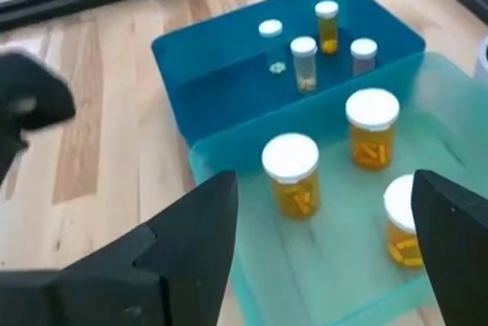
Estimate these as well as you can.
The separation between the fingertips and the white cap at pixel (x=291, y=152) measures 23 cm.
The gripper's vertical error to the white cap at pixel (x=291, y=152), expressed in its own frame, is 9 cm down.
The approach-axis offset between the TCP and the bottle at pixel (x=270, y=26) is 40 cm.
